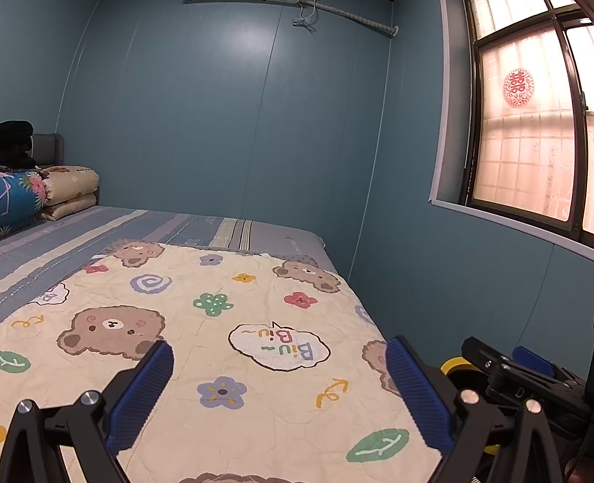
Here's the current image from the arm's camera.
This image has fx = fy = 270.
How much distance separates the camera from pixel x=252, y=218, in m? 1.86 metres.
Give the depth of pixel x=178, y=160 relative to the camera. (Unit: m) 1.72 metres.
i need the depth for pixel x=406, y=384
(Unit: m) 0.09 metres.
